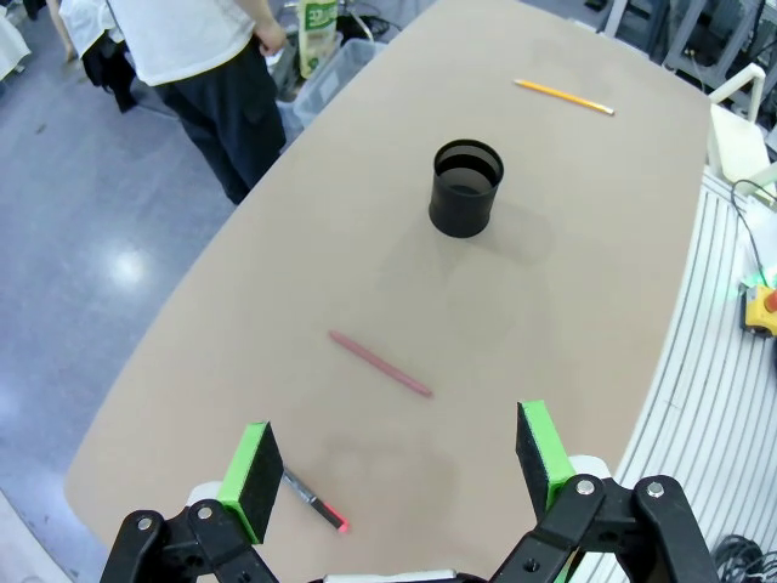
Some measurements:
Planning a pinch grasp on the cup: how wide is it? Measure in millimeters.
72
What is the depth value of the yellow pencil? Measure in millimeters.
664
